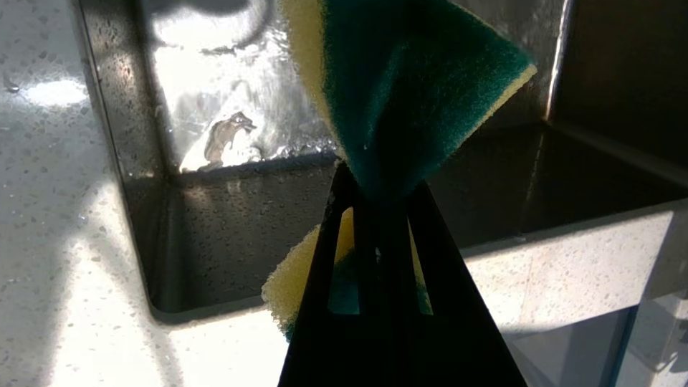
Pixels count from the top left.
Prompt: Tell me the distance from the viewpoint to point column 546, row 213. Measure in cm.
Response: approx. 42.4 centimetres

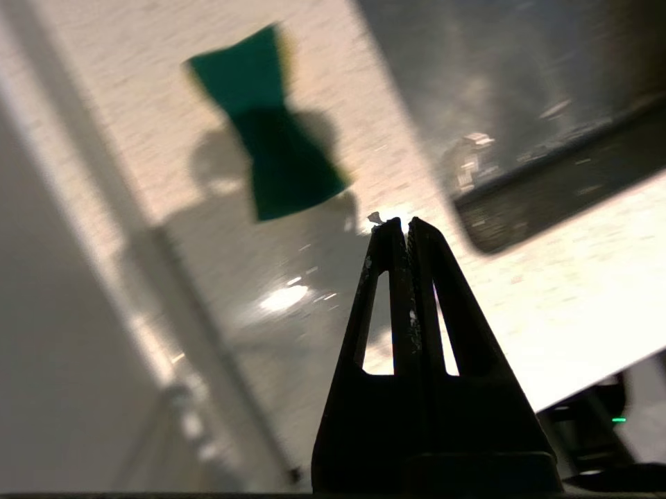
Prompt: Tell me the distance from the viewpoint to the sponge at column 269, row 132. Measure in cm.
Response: approx. 25.5 centimetres

